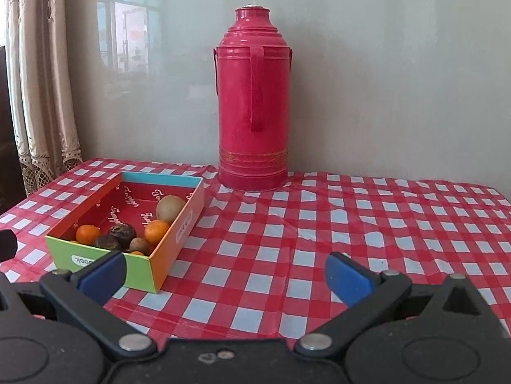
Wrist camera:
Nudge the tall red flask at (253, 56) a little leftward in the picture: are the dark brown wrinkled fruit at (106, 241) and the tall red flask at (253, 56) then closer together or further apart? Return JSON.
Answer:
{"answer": "closer together"}
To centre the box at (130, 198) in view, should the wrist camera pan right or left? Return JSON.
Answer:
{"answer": "left"}
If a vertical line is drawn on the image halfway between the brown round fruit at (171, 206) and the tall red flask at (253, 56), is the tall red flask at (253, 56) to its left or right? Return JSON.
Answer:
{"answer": "right"}
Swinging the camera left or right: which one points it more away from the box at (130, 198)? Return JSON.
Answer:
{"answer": "right"}
